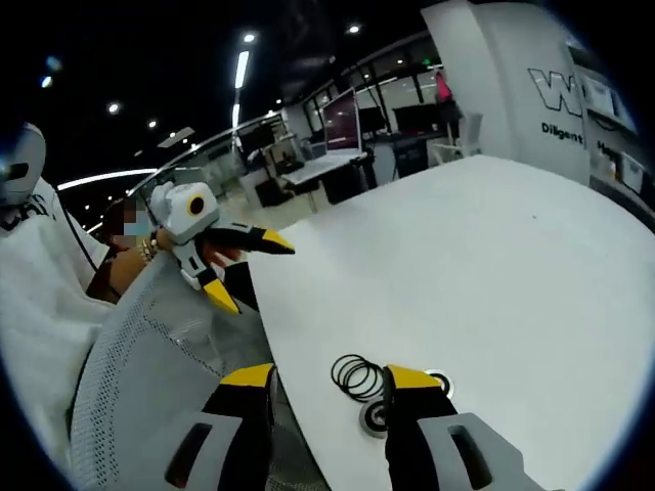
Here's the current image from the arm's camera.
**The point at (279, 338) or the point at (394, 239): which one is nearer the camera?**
The point at (279, 338)

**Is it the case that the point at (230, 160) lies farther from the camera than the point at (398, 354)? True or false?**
True

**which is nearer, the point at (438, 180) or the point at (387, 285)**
The point at (387, 285)

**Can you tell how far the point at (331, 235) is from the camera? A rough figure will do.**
Roughly 492 millimetres

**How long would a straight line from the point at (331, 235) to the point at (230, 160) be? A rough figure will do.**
Roughly 5478 millimetres

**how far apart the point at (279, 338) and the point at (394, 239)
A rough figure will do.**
Roughly 273 millimetres

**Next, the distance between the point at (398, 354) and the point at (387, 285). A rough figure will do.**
Roughly 116 millimetres

